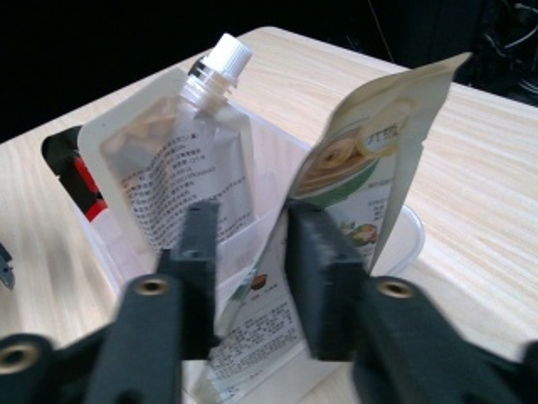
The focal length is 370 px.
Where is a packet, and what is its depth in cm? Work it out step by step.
Pixel: (165, 150)
Edge pixels: (106, 203), (249, 123)
Span in pixels = sqrt((249 - 106)^2 + (203 - 123)^2) = 164 px
Real span ≈ 8.7 cm
Distance from the camera = focal length * real span / span in pixels = 370 * 8.7 / 164 = 19.6 cm
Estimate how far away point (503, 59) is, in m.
1.278
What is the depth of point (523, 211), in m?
0.273
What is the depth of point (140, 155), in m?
0.173
